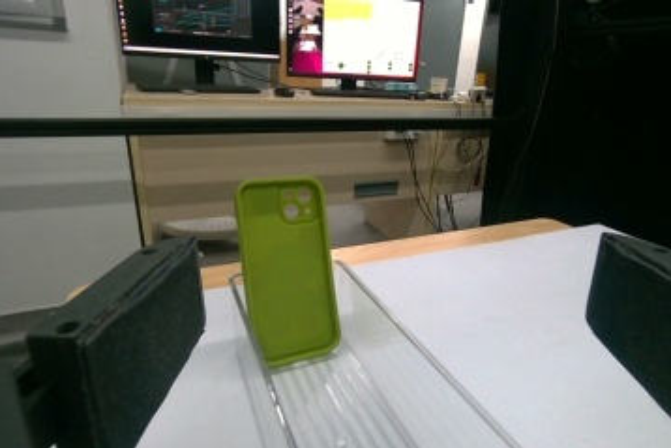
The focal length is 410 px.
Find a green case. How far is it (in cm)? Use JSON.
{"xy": [280, 205], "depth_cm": 34.6}
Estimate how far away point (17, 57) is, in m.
1.08
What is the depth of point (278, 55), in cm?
176.1
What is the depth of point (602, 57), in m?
1.38
